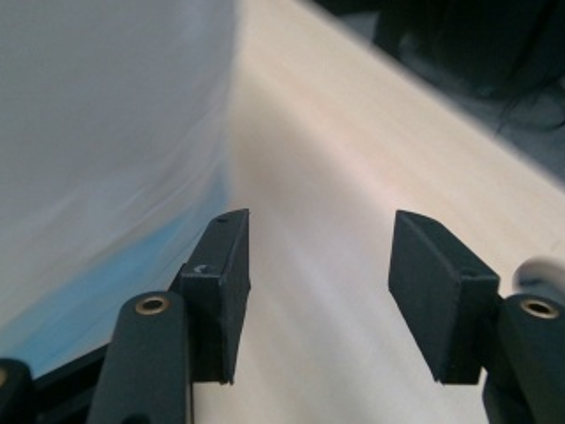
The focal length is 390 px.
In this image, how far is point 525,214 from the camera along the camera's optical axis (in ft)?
0.909

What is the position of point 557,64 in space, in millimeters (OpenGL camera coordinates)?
(1048, 563, -1449)

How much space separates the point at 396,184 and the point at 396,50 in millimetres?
1387

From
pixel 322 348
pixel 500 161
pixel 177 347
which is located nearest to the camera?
pixel 177 347

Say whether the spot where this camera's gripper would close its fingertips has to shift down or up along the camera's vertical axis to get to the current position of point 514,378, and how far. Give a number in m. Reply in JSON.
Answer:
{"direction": "down", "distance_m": 0.021}

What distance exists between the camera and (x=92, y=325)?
22.2cm

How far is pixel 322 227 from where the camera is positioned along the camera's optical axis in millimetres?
268

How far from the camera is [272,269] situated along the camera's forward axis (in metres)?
0.247

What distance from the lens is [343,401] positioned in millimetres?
198

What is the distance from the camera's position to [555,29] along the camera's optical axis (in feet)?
4.064

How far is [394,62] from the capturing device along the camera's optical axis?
1.528 meters

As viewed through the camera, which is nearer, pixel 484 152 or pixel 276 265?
pixel 276 265

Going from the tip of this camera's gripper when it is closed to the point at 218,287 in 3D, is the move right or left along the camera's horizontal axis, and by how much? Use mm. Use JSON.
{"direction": "left", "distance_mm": 21}

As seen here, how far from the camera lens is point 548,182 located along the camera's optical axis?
0.298m

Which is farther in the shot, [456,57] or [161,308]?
[456,57]

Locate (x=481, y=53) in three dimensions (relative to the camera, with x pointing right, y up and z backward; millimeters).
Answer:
(708, 563, -1356)

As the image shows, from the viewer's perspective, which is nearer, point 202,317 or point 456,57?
point 202,317

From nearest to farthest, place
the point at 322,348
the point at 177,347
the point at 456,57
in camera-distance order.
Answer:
1. the point at 177,347
2. the point at 322,348
3. the point at 456,57

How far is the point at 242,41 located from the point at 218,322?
0.420 m

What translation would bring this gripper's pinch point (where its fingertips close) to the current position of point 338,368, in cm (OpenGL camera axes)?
(2.1, -7.9, -9.6)

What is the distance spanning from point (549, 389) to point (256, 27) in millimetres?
476

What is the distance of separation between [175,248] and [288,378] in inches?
4.36

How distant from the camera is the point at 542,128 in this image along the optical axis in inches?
55.69

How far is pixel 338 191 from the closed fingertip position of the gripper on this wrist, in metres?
0.181

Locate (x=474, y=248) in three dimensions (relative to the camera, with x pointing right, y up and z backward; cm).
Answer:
(13.0, -2.5, -25.8)

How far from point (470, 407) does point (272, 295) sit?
0.396 ft

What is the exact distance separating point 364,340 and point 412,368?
0.094ft
